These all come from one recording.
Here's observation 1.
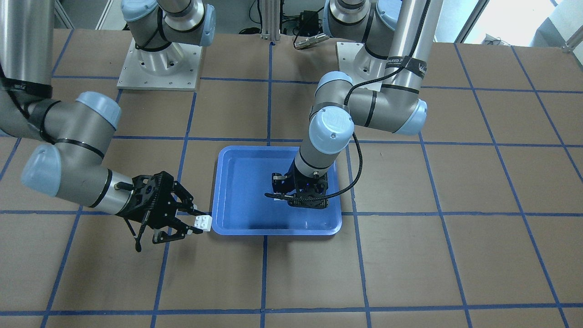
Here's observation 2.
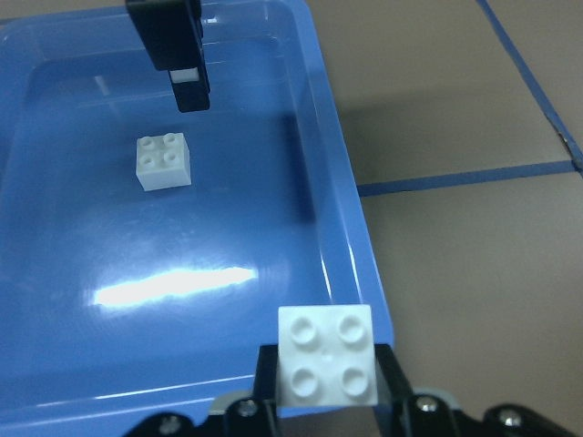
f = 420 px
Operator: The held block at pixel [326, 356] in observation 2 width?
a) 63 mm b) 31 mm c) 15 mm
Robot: b)
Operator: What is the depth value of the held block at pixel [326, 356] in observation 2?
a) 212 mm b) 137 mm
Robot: b)
